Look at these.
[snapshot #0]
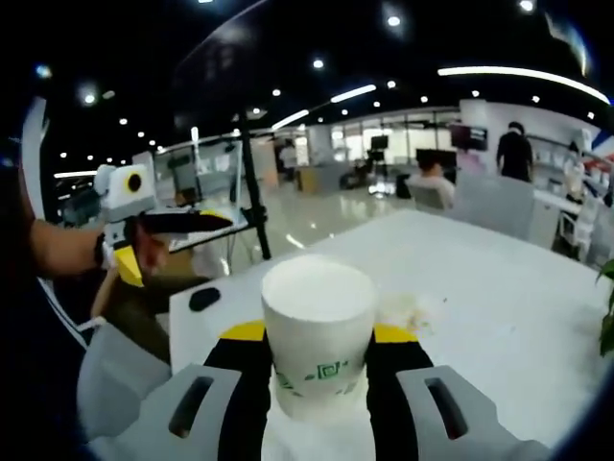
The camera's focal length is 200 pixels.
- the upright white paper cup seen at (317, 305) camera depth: 7.0 cm
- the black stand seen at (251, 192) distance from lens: 72.9 cm
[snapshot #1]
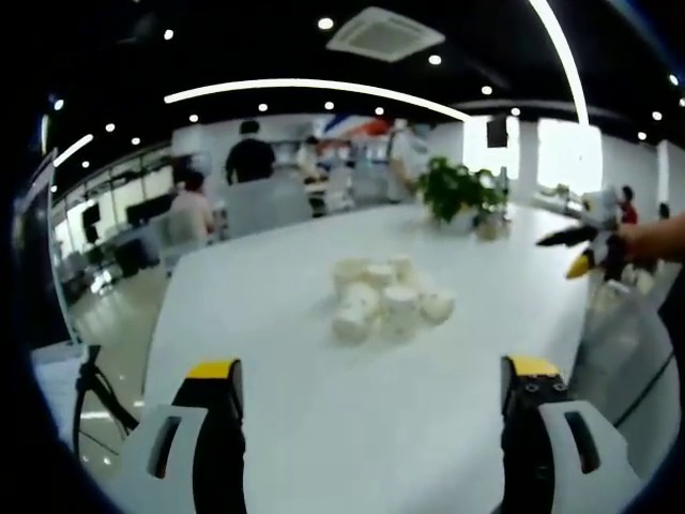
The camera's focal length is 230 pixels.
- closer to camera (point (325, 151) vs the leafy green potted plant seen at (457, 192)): The leafy green potted plant seen at (457, 192)
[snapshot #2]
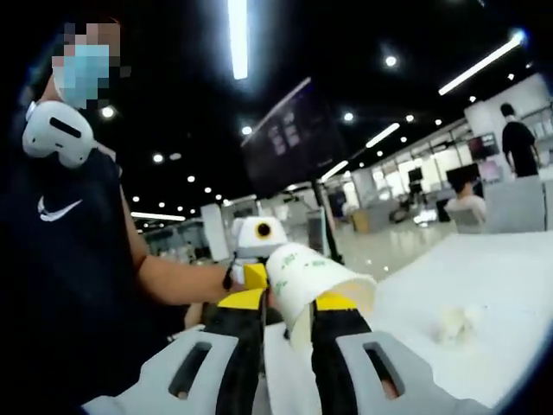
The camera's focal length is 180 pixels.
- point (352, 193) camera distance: 593.8 cm
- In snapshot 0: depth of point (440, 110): 400.6 cm
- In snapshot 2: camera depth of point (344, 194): 606.8 cm
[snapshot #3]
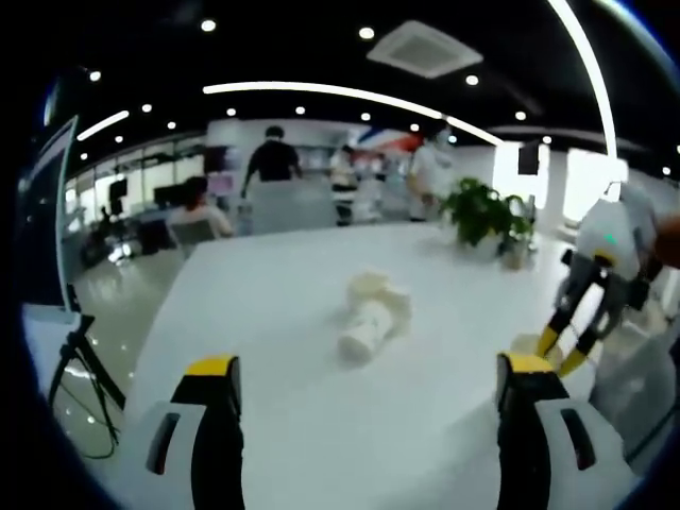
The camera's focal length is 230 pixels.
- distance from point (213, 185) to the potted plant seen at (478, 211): 283.9 cm
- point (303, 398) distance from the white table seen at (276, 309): 23.4 cm
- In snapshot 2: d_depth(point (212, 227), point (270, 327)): 640.5 cm
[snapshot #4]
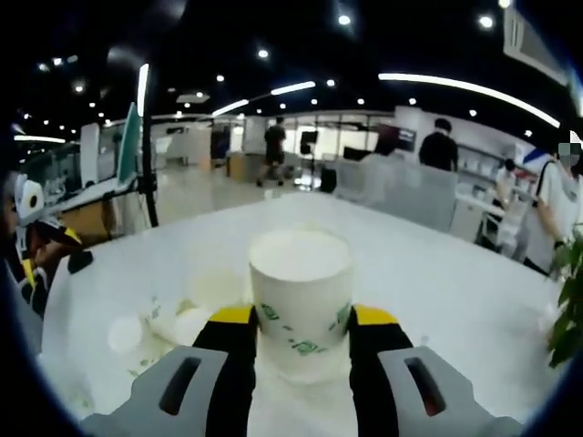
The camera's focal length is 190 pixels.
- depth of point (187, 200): 343.1 cm
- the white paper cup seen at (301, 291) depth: 7.4 cm
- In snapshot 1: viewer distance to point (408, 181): 151.0 cm
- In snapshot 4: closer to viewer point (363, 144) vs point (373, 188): Point (373, 188)
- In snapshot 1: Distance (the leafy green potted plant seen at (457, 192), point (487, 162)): 502.5 cm
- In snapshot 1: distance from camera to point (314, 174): 374.6 cm
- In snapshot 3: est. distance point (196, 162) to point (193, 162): 5.7 cm
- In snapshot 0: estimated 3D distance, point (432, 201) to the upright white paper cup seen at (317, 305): 190.8 cm
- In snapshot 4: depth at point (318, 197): 96.8 cm
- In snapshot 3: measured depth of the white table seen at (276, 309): 44.4 cm
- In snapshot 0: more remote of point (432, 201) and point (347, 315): Point (432, 201)
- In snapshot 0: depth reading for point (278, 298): 7.5 cm
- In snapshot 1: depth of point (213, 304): 45.5 cm
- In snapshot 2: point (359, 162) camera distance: 575.6 cm
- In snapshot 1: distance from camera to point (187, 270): 64.1 cm
